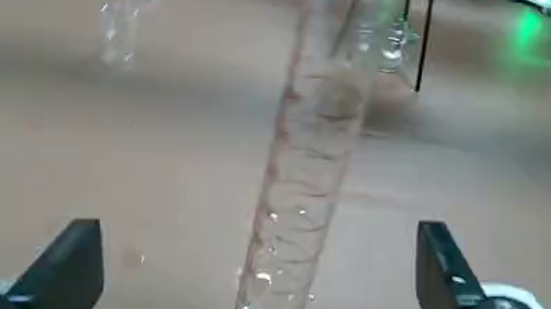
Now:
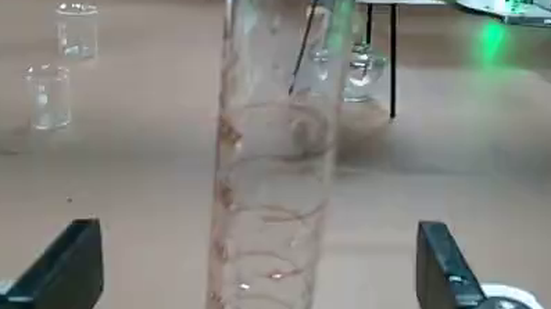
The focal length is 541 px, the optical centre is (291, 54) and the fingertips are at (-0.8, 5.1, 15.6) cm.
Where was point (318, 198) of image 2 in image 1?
[343, 155]
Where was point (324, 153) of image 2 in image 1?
[353, 117]
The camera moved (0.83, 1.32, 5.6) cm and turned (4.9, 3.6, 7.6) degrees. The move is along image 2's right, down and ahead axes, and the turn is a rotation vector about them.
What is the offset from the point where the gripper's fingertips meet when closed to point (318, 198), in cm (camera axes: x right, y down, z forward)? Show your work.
Same point in image 1: (343, 155)
Lens distortion: small, but the point shifts too little to triangulate reliably
Depth ≈ 14.1 cm
Right of the camera = (x − centre x) × depth ÷ focal length = (318 − 291) × 14.1 ÷ 541 = 0.7 cm
Down from the camera = (y − centre y) × depth ÷ focal length = (198 − 54) × 14.1 ÷ 541 = 3.8 cm
Offset = (right, down, depth) − fingertips = (0.7, 3.8, 14.1) − (-0.8, 5.1, 15.6) = (1.5, -1.3, -1.5) cm
Would the fingertips close on that exact spot? maybe
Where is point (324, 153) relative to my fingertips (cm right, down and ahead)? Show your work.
Same point in image 1: (353, 117)
Lens distortion: small
Without the rotation = (353, 117) rotated by (-4.9, -3.6, -7.6) degrees = (330, 157)
Shift in x = 330 − 324 = 6 px, too small to triangulate
Depth ≈ 13.7 cm
Right of the camera = (x − centre x) × depth ÷ focal length = (324 − 291) × 13.7 ÷ 541 = 0.8 cm
Down from the camera = (y − centre y) × depth ÷ focal length = (153 − 54) × 13.7 ÷ 541 = 2.5 cm
Offset = (right, down, depth) − fingertips = (0.8, 2.5, 13.7) − (-0.8, 5.1, 15.6) = (1.6, -2.6, -1.9) cm
Would the fingertips close on that exact spot? no
